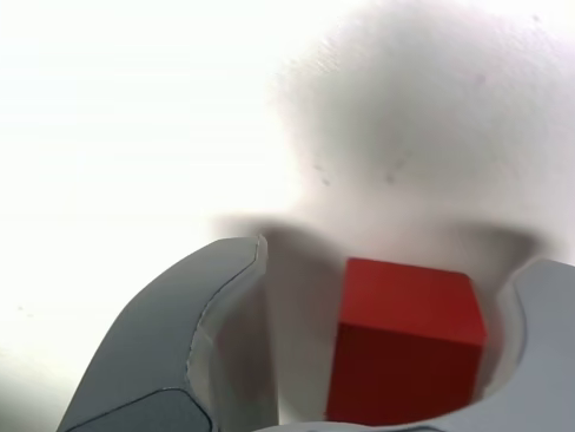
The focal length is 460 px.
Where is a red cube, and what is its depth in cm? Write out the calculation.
Location: (407, 342)
Edge pixels: (336, 338), (481, 357)
Size in the image = √((481 - 336)² + (357 - 338)²) = 146 px
True size ≈ 3.7 cm
Distance from the camera = focal length × true size / size in the image = 460 × 3.7 / 146 = 11.7 cm
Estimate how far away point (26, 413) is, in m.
0.246
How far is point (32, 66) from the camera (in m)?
0.149
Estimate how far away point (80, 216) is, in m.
0.174
